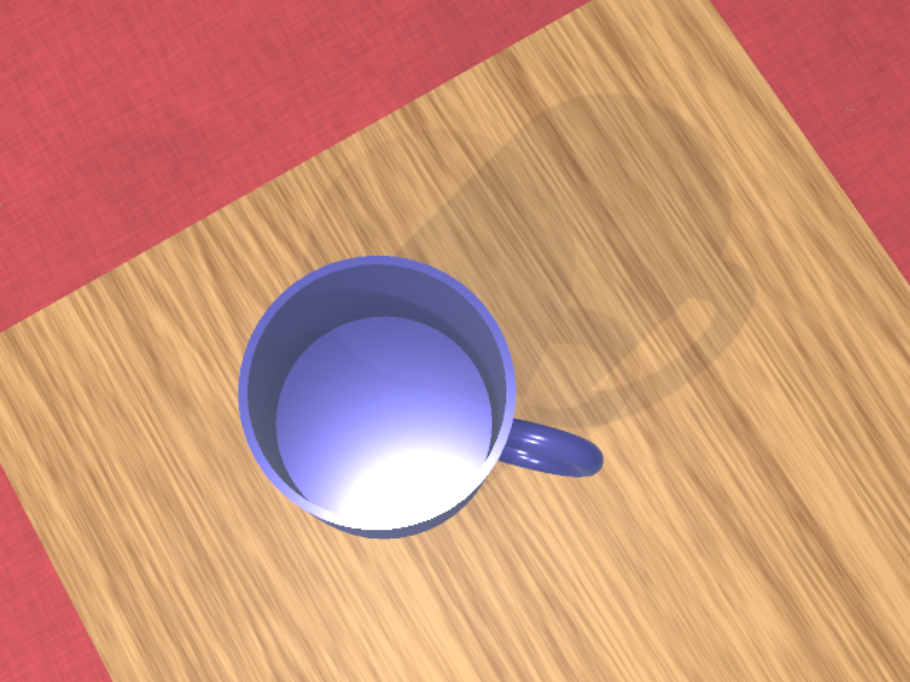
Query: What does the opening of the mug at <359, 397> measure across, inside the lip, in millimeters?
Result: approx. 83 mm
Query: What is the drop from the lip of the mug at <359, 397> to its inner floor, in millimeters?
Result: approx. 75 mm
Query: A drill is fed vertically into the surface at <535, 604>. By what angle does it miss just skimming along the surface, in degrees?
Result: approx. 90°
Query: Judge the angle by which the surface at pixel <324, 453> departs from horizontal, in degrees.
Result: approx. 0°
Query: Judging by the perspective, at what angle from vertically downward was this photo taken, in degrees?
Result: approx. 12°
